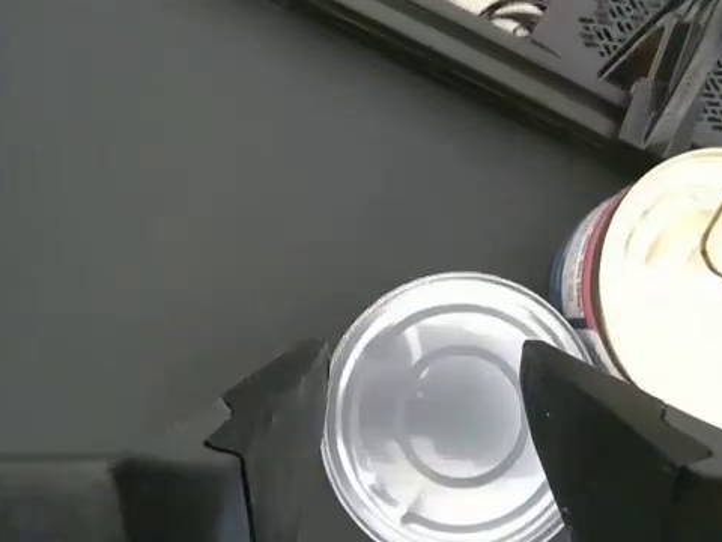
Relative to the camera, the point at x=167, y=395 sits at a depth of 17.0 centimetres.
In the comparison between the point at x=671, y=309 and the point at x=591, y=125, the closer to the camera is the point at x=671, y=309.
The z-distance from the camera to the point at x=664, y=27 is 16.7 centimetres.
